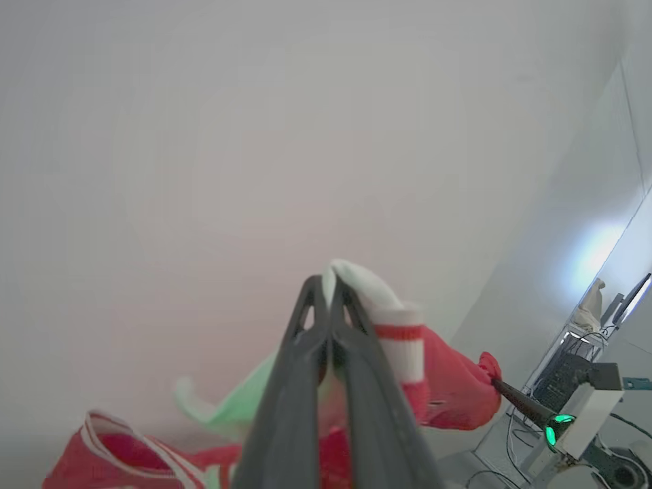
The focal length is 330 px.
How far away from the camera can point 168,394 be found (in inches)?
12.27

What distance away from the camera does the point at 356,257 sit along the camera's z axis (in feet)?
1.274

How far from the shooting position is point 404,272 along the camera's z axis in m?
0.445

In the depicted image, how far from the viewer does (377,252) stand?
0.406 m

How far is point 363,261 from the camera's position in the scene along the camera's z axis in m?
0.396

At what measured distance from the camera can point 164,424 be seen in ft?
1.055

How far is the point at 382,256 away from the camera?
411 mm

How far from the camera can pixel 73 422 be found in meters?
0.272
